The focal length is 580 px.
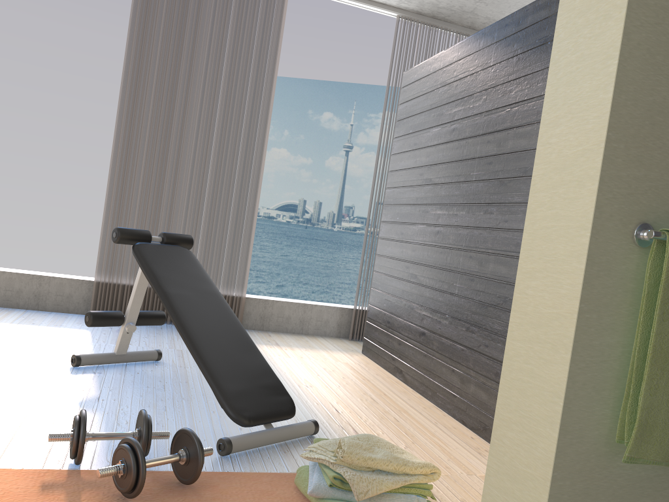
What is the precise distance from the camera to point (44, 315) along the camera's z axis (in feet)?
13.4

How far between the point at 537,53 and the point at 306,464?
2.13 m

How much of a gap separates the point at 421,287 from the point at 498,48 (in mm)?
1445

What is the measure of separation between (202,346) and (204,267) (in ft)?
6.85

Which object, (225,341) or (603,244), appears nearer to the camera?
(603,244)

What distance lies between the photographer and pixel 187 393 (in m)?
2.80

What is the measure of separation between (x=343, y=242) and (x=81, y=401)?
104 feet

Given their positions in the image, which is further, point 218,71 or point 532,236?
point 218,71

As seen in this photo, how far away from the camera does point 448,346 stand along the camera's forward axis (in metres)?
3.20

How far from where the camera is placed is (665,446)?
3.44ft

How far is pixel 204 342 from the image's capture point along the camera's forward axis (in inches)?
97.4

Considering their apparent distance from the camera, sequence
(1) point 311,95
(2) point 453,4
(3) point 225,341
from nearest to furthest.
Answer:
(3) point 225,341, (2) point 453,4, (1) point 311,95

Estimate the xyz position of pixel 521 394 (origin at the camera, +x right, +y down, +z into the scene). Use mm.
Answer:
(377, 290, 1171)

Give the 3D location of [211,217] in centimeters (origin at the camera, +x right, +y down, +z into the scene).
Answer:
(-95, -26, 445)

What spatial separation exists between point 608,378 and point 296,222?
34.0 metres

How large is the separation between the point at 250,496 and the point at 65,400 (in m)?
1.09

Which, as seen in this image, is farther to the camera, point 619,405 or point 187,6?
point 187,6

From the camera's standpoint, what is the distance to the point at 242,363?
2.49 metres

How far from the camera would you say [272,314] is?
4734 mm

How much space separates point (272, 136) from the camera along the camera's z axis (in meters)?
35.2

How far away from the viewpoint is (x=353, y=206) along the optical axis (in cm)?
3413

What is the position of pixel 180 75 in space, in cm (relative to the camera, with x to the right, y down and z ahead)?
(-115, -131, 432)

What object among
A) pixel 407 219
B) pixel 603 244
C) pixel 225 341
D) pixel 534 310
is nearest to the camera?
pixel 603 244
